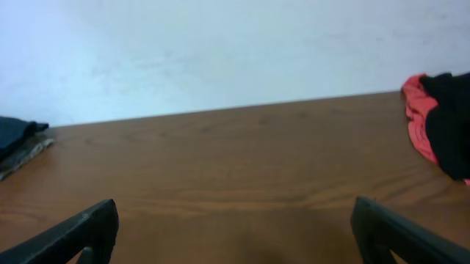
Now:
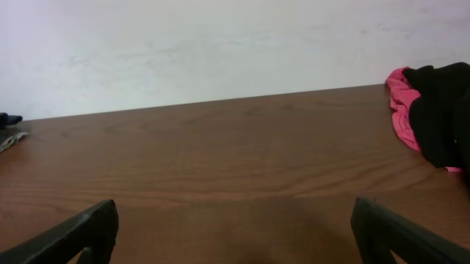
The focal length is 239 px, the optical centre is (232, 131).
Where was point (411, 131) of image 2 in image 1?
[428, 142]
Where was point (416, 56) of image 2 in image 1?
[433, 62]
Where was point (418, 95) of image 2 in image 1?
[436, 104]
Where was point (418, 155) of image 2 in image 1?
[435, 166]
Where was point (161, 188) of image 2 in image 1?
[181, 197]
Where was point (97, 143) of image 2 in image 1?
[118, 150]
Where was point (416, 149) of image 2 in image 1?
[433, 160]
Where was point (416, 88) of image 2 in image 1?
[433, 96]
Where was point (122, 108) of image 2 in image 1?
[140, 115]
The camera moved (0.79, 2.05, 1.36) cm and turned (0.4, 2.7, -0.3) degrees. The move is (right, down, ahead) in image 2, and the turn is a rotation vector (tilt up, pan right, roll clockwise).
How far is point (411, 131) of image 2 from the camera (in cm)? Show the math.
Same point in image 1: (428, 142)
Lens distortion: small
Corrected for the turn = (428, 142) rotated by (-0.4, -2.7, 0.3) degrees = (410, 144)
Parallax in y = 144 − 131 = 13 px
Pixels from centre = 144 − 131 = 13 px
Depth = (focal length × move down − pixels from centre × move ahead) / parallax = (239 × 2.05 − 13 × 1.36) / 13 = (489.95 − 17.68) / 13 = 472.27 / 13 = 36.3 cm
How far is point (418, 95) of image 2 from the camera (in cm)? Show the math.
Same point in image 1: (436, 104)
Lens distortion: small
Corrected for the turn = (436, 104) rotated by (-0.4, -2.7, 0.3) degrees = (417, 108)
Parallax in y = 108 − 95 = 13 px
Pixels from centre = 108 − 131 = -23 px
Depth = (focal length × move down − pixels from centre × move ahead) / parallax = (239 × 2.05 − (-23) × 1.36) / 13 = (489.95 − (-31.28)) / 13 = 521.23 / 13 = 40.1 cm
